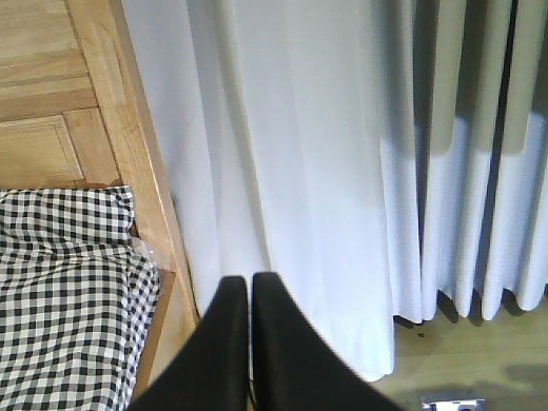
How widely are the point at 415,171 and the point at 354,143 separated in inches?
9.27

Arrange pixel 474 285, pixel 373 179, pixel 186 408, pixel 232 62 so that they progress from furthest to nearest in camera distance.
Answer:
pixel 474 285
pixel 373 179
pixel 232 62
pixel 186 408

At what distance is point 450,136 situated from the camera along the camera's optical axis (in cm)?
106.7

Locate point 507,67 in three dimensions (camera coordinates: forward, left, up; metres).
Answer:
(1.009, -0.439, 0.261)

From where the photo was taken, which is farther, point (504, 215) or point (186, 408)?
point (504, 215)

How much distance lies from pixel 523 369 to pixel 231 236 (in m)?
0.738

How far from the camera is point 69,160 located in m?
0.883

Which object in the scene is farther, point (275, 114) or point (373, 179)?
point (373, 179)

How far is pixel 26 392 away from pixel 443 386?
0.909 metres

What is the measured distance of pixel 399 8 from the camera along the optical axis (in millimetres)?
925

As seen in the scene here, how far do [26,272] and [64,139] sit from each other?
8.94 inches

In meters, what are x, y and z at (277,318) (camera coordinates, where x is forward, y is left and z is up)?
(0.096, -0.001, -0.020)

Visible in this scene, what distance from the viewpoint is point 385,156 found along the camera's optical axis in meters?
1.070

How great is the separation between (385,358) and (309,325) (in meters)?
1.143

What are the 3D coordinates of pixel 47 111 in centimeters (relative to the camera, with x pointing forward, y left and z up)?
(83.3, 36.9, 15.4)

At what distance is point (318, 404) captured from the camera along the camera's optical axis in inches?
2.78

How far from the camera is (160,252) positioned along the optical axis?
97.1 centimetres

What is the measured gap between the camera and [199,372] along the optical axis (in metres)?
0.079

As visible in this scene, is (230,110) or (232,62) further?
(230,110)

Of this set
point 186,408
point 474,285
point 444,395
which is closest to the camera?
point 186,408

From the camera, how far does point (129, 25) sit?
0.887 metres

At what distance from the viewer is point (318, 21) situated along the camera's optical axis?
865 millimetres

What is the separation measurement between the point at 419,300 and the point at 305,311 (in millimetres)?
352
